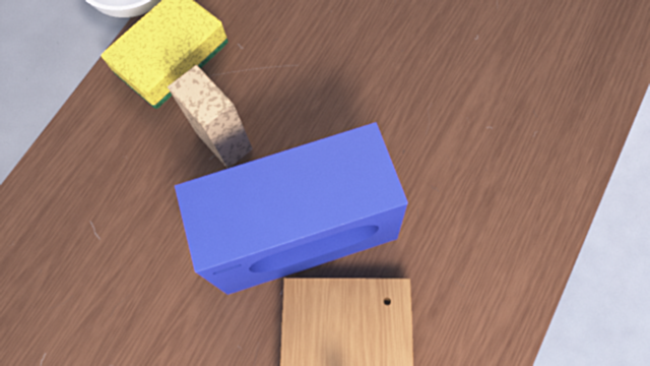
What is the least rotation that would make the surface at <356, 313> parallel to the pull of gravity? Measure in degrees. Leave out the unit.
90

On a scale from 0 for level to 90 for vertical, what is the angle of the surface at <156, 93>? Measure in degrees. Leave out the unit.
90

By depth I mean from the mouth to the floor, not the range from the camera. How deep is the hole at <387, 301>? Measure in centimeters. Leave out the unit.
1

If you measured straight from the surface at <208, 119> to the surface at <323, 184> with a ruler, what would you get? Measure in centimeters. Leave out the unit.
9

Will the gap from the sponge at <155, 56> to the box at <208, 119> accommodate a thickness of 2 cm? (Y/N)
Y

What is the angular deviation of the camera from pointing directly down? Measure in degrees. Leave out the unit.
20

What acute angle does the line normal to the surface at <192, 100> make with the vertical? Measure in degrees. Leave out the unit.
0

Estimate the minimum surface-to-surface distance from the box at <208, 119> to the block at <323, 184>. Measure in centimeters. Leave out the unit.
4

